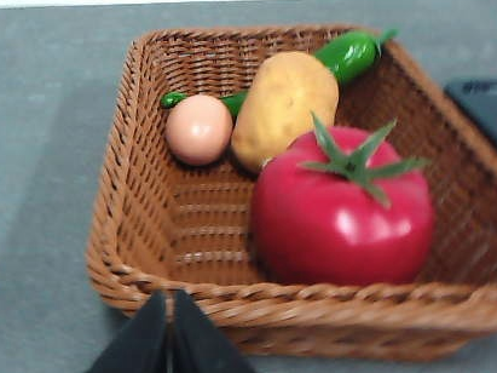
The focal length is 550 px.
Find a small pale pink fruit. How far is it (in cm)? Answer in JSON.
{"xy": [198, 130], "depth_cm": 33.8}
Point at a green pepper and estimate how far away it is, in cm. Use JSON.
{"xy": [346, 55], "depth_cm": 38.7}
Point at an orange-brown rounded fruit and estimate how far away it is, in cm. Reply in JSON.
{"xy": [283, 108], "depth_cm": 31.4}
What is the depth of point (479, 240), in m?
0.258
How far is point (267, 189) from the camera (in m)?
0.250
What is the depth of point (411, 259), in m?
0.226
